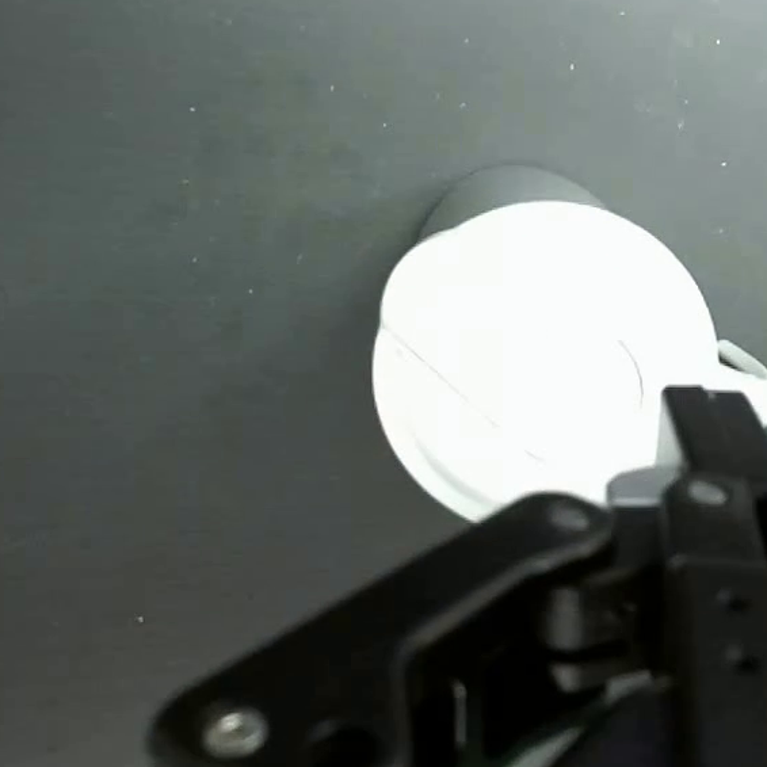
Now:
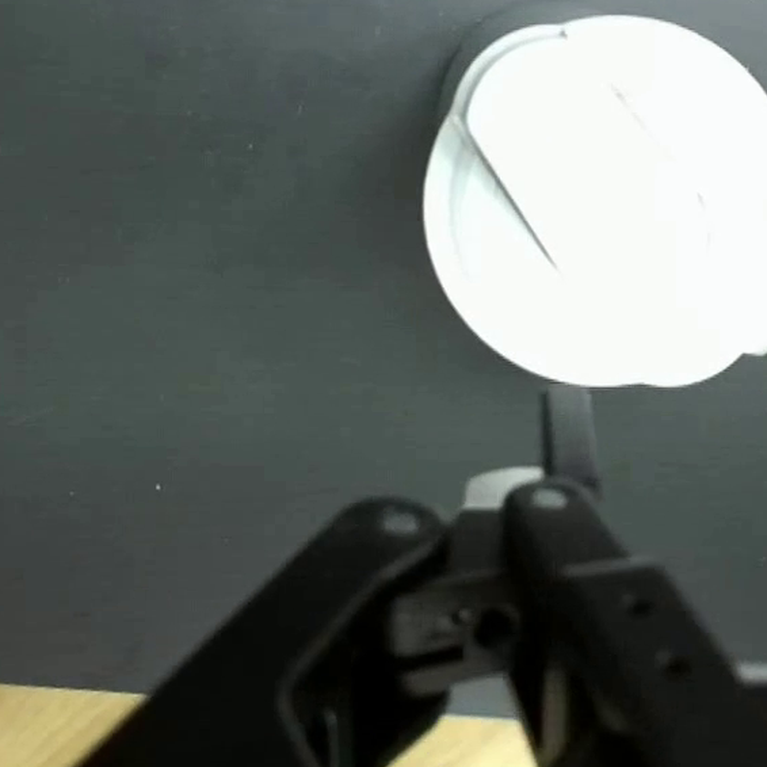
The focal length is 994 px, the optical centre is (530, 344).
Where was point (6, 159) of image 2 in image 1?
[19, 297]
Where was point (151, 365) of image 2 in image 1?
[141, 495]
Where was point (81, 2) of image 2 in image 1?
[102, 156]
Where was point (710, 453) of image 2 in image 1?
hidden
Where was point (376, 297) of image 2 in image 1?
[362, 435]
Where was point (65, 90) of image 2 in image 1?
[80, 235]
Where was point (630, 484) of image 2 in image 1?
hidden
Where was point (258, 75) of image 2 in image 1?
[261, 225]
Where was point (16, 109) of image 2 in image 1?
[33, 251]
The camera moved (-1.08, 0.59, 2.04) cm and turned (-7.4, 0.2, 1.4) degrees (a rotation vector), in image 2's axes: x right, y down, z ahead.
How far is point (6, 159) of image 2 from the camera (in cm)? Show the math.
Same point in image 1: (19, 297)
Lens distortion: small
Corrected for the turn = (19, 297) rotated by (7.4, -0.2, -1.4) degrees = (5, 179)
Disparity in y = 179 - 159 = 20 px
Pixels from centre = 179 - 344 = -165 px
Depth = (focal length * move down - pixels from centre * move ahead) / disparity = (994 * 0.59 - (-165) * 2.04) / 20 = (586.46 - (-336.6)) / 20 = 923.06 / 20 = 46.2 cm
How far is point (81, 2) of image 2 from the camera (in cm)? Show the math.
Same point in image 1: (102, 156)
Lens distortion: small
Corrected for the turn = (102, 156) rotated by (7.4, -0.2, -1.4) degrees = (77, 30)
Disparity in y = 30 - 2 = 28 px
Pixels from centre = 30 - 344 = -314 px
Depth = (focal length * move down - pixels from centre * move ahead) / disparity = (994 * 0.59 - (-314) * 2.04) / 28 = (586.46 - (-640.56)) / 28 = 1227.02 / 28 = 43.8 cm
